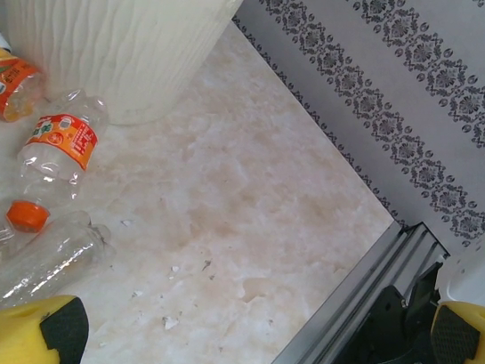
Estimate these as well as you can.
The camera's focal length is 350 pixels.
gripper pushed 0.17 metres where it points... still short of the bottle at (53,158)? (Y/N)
Y
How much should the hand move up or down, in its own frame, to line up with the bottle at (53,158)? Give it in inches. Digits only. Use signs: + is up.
-1.7
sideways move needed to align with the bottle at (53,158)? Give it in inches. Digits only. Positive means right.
-7.5
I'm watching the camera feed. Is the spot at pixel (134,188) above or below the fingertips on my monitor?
above
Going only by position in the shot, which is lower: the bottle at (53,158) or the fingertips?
the fingertips
